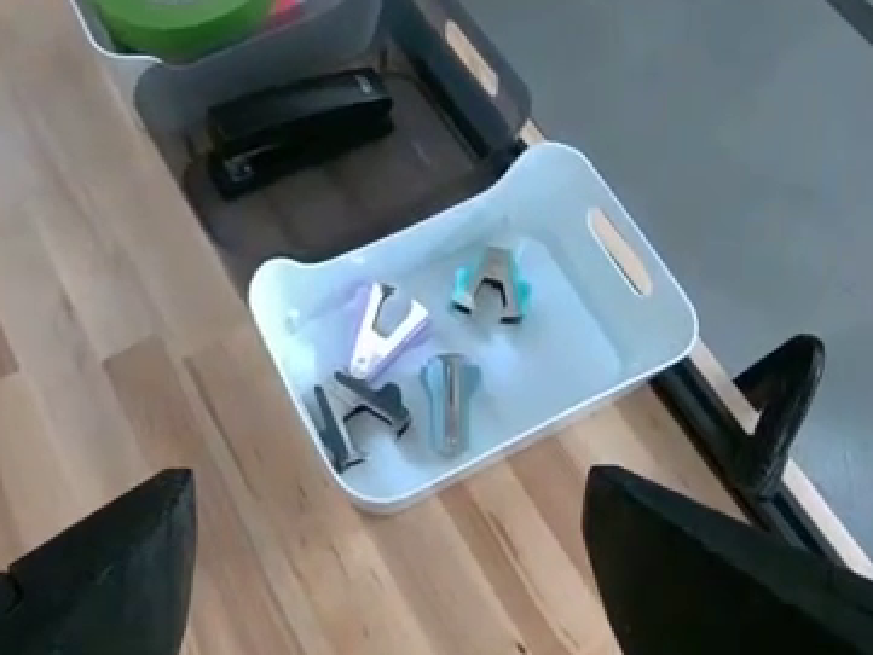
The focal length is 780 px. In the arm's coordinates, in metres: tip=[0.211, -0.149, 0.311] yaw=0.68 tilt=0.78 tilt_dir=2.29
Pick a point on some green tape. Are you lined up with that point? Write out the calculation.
Green tape: pixel (177, 27)
Spot straight below the gripper: (372, 652)
Offset right in the picture ≈ -0.111 m
Offset up in the picture ≈ 0.338 m
Picture right, in the arm's axes = (cos(yaw), sin(yaw)) = (cos(0.68), sin(0.68)) = (0.778, 0.629)
Picture up, in the arm's axes = (-sin(yaw), cos(yaw)) = (-0.629, 0.778)
Move = offset right × picture right + offset up × picture up = -0.111 × (0.778, 0.629) + 0.338 × (-0.629, 0.778) = (-0.299, 0.193) m
Goal = tip + move = (0.211, -0.149) + (-0.299, 0.193) = (-0.088, 0.044) m
Length of the move = √((-0.299)² + 0.193²) = 0.356 m
Lined up (within 0.02 m)? 0.356 ≥ 0.02, so no
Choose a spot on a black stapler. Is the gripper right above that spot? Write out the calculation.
Black stapler: pixel (291, 124)
Spot straight below the gripper: (372, 652)
Offset right in the picture ≈ -0.045 m
Offset up in the picture ≈ 0.295 m
Picture right, in the arm's axes = (cos(yaw), sin(yaw)) = (cos(0.68), sin(0.68)) = (0.778, 0.629)
Picture up, in the arm's axes = (-sin(yaw), cos(yaw)) = (-0.629, 0.778)
Move = offset right × picture right + offset up × picture up = -0.045 × (0.778, 0.629) + 0.295 × (-0.629, 0.778) = (-0.221, 0.201) m
Goal = tip + move = (0.211, -0.149) + (-0.221, 0.201) = (-0.010, 0.052) m
Length of the move = √((-0.221)² + 0.201²) = 0.299 m
Lined up (within 0.02 m)? 0.299 ≥ 0.02, so no
